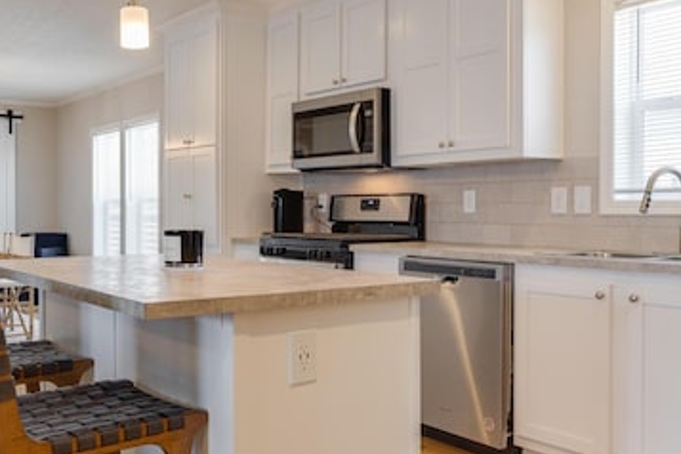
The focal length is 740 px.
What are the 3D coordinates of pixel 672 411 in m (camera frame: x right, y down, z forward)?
(1.11, 0.62, 2.71)

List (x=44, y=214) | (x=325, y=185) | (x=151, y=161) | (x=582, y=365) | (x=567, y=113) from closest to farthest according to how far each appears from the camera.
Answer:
1. (x=582, y=365)
2. (x=567, y=113)
3. (x=325, y=185)
4. (x=151, y=161)
5. (x=44, y=214)

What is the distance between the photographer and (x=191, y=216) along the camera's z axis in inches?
187

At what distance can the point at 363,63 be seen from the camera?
158 inches

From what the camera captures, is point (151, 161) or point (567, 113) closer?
point (567, 113)

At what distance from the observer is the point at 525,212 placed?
12.0 ft

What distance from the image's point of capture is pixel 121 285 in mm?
1730

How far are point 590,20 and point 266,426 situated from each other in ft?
8.38

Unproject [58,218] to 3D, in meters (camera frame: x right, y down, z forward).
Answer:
(-3.33, -0.10, 8.34)

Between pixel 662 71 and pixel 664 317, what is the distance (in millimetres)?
1099

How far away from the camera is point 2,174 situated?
7933 mm

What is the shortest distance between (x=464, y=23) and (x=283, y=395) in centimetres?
239

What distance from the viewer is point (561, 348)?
2985mm

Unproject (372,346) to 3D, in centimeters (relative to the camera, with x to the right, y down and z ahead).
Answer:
(8, 29, 186)

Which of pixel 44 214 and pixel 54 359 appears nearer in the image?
pixel 54 359

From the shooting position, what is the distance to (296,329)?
1684 mm

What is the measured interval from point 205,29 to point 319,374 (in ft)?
11.0

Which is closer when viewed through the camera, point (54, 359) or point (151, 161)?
point (54, 359)

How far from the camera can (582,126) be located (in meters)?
3.44

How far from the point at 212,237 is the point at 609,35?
2.46 metres

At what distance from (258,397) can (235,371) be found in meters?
0.09

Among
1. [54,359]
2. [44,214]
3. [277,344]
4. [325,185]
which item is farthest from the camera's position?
[44,214]

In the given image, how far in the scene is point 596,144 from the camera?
339 centimetres
